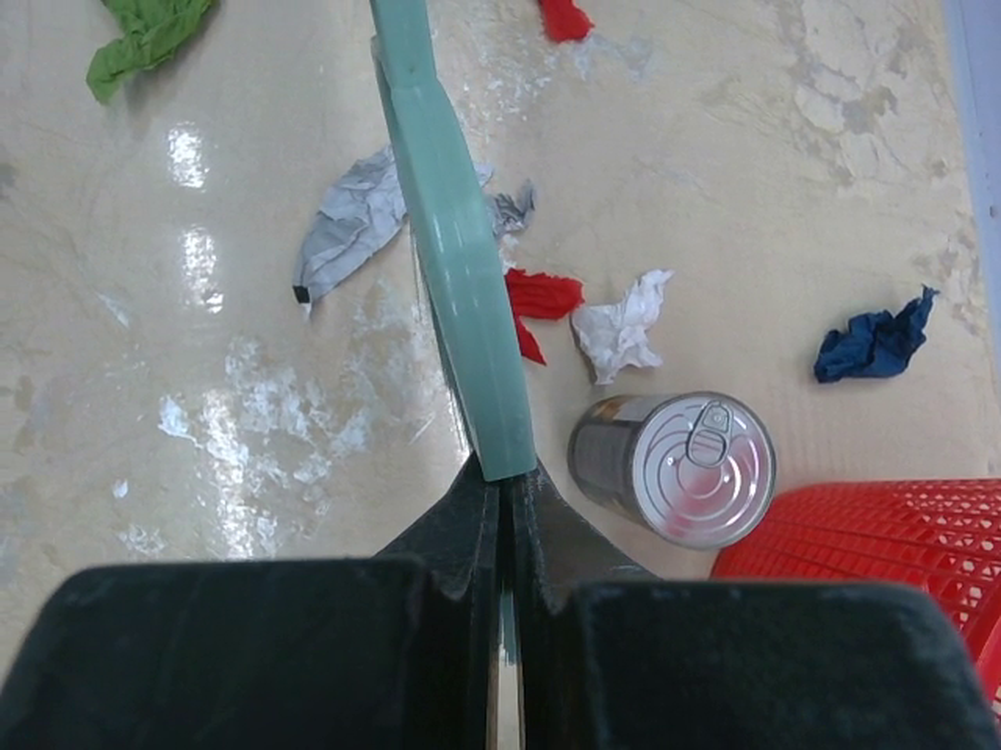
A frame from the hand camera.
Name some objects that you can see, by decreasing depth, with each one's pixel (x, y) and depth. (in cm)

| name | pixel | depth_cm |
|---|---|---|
| dark blue crumpled paper | [882, 344] | 41.0 |
| red crumpled paper | [534, 296] | 38.1 |
| white crumpled paper | [613, 338] | 37.0 |
| white crumpled paper | [360, 214] | 36.3 |
| metal tin can | [696, 469] | 29.2 |
| red plastic basket | [939, 538] | 25.1 |

